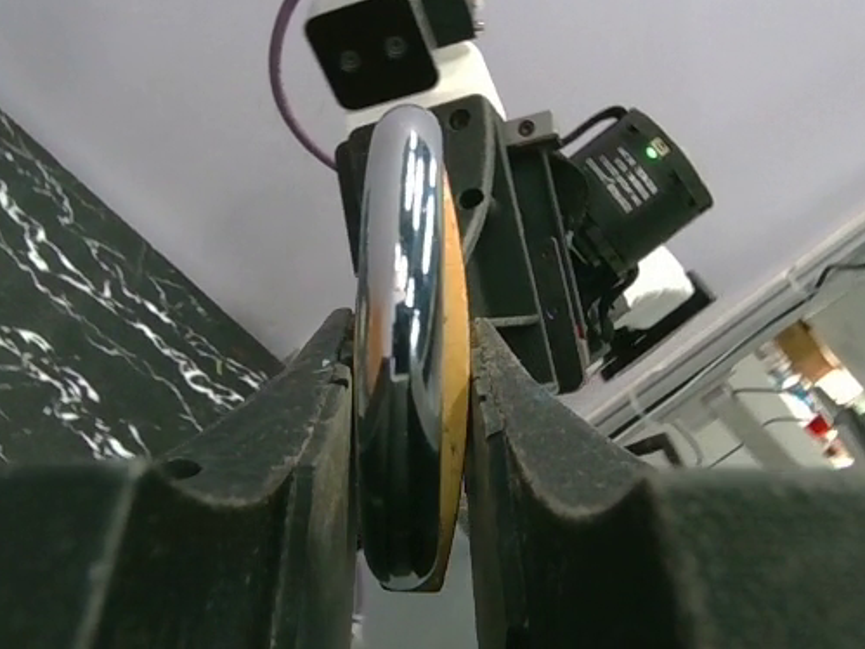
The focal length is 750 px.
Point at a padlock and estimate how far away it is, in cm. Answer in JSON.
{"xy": [411, 340], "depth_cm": 10.8}
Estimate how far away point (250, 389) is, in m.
0.739
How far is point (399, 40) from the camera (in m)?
0.272
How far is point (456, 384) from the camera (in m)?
0.115
